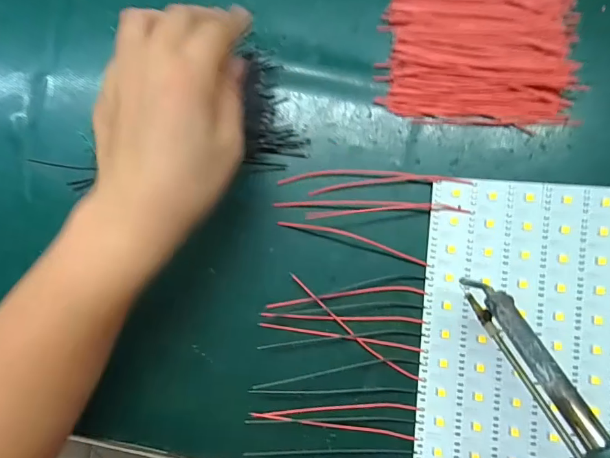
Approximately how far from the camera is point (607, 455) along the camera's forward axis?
17.8 cm

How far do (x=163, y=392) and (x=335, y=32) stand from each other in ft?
0.95

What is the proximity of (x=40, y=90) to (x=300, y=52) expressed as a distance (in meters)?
0.21

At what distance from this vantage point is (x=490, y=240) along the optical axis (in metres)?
0.28

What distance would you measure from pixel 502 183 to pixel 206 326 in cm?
23.1

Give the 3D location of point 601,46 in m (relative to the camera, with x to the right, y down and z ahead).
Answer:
(0.201, -0.124, 0.285)

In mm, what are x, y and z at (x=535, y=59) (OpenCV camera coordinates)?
(157, -115, 285)

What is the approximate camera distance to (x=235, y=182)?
11.93 inches

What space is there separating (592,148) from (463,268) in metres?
0.12

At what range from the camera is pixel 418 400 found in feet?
0.93

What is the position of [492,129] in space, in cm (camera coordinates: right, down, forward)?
(13.1, -7.0, 29.3)

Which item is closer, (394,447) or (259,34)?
(394,447)

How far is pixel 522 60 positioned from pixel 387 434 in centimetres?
27.1

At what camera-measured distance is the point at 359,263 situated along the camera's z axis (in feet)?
0.96

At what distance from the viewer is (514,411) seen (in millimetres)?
275

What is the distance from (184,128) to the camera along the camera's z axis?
21.4 cm

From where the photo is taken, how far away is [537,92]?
11.20 inches

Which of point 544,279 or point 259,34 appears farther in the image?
point 259,34

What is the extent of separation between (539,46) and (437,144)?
0.09 m

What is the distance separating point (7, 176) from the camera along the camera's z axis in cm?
32.3
